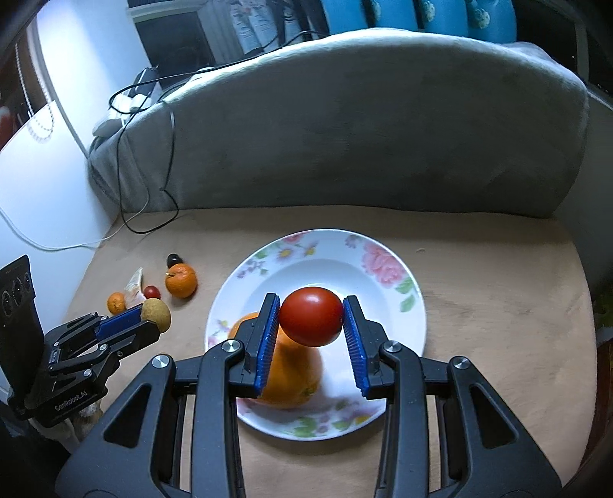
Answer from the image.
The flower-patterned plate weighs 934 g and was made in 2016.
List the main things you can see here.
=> Gripper, second robot arm, floral plate, red and orange fruits, grey cushioned backrest, cables
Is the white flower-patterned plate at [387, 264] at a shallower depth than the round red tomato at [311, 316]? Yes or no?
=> no
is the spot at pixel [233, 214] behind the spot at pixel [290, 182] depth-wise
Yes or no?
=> yes
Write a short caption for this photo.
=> A black gripper with blue pads holds a shiny red fruit over a floral plate.
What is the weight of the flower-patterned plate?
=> 934 g
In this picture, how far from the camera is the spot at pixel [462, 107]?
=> 14.3 centimeters
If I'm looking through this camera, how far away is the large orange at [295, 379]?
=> 12.0 centimeters
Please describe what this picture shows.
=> A gripper holds a round red fruit above a flowered white plate with a large orange fruit on it, while another black gripper at the left holds a small brownish object near several little fruits.
